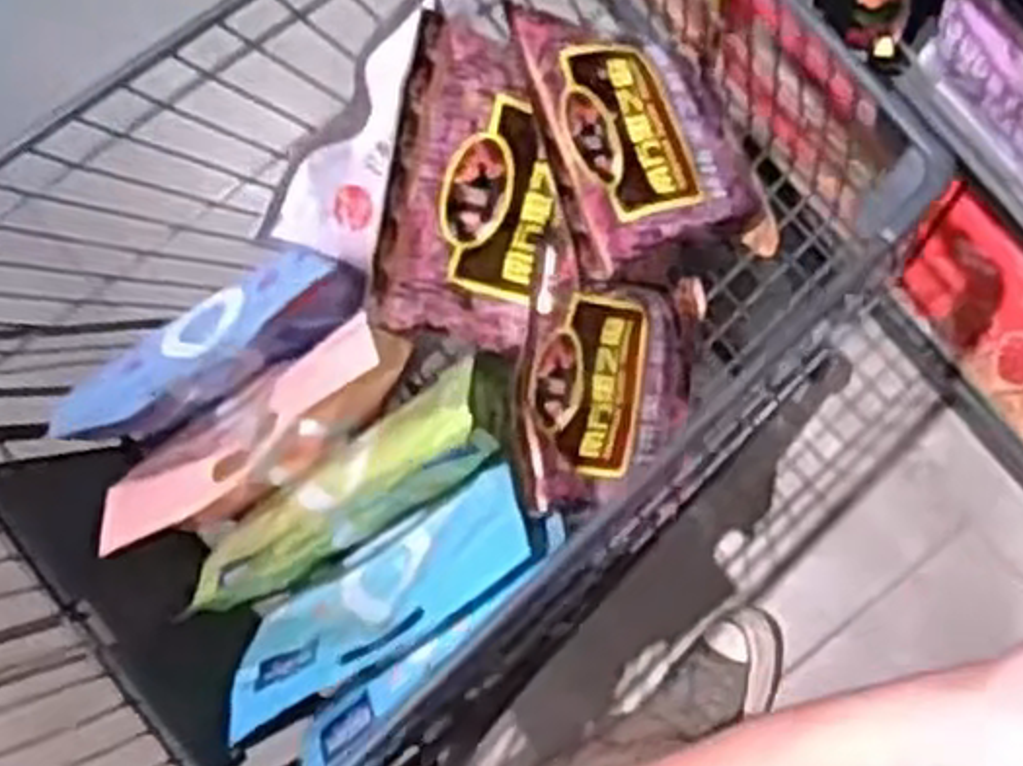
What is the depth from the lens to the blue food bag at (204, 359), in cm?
99.9
